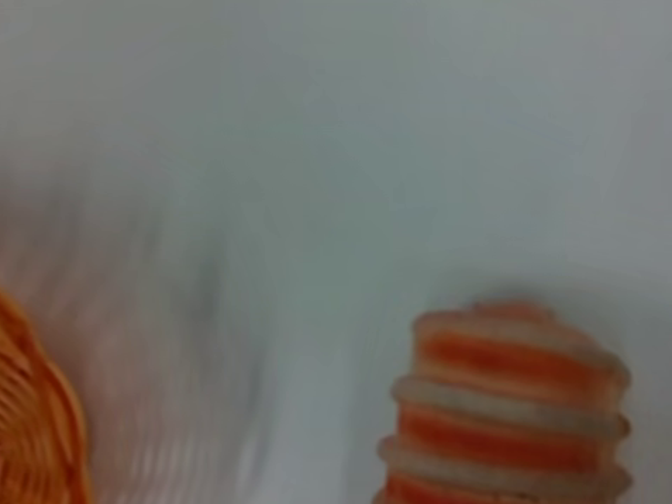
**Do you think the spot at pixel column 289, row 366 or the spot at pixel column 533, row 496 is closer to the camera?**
The spot at pixel column 533, row 496.

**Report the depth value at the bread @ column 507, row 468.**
204 mm.

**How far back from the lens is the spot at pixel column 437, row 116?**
258 mm.

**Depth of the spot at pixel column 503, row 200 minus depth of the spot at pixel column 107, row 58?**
-41 mm.

